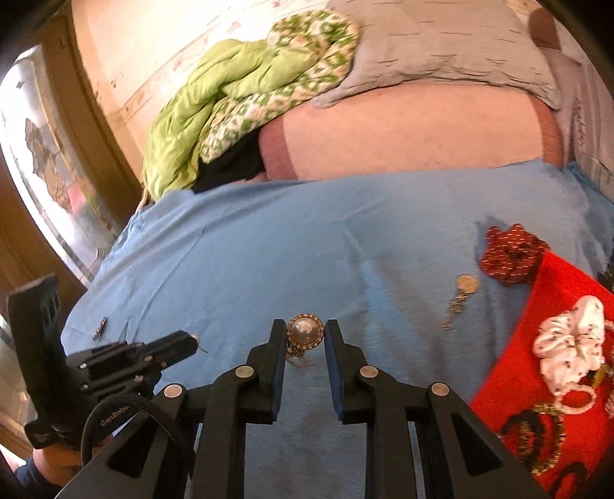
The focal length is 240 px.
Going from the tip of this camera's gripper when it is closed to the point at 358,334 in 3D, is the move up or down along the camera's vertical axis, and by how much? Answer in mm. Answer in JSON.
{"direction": "down", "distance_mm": 31}

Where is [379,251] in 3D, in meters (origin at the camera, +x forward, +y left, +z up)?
(0.279, -0.096, 0.014)

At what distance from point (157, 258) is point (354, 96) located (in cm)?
55.8

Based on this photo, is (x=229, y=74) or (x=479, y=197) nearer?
(x=479, y=197)

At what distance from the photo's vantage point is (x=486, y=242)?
0.744 feet

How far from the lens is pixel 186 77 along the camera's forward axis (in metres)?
0.62

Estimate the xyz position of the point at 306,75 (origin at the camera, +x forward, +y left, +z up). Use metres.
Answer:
(0.399, -0.009, 0.420)

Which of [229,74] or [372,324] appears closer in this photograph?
[372,324]

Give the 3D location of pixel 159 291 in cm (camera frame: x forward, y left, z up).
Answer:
(36.2, 25.5, -5.1)

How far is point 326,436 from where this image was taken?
0.15 metres

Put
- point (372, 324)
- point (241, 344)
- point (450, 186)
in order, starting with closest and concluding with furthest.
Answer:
point (372, 324)
point (241, 344)
point (450, 186)

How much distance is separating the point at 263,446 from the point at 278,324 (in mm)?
131

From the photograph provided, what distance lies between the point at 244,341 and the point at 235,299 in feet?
0.23

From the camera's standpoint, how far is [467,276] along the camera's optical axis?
209 millimetres

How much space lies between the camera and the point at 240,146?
0.56 meters

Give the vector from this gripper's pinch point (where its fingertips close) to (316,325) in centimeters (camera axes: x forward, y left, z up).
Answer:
(-0.9, -0.6, 0.4)

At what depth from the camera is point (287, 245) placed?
34.8cm

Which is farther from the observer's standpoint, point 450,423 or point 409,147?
point 409,147

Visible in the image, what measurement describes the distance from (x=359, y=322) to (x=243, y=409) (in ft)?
0.56

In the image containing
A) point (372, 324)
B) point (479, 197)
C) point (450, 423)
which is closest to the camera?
point (450, 423)

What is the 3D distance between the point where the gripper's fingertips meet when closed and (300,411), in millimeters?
98

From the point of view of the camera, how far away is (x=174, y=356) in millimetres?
160

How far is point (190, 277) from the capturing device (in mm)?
366

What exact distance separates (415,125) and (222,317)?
1.624 ft

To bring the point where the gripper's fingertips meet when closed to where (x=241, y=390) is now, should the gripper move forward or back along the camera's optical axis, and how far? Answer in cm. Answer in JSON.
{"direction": "back", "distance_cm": 5.9}

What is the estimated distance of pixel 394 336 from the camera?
0.640ft

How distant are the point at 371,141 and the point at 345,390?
0.49 metres
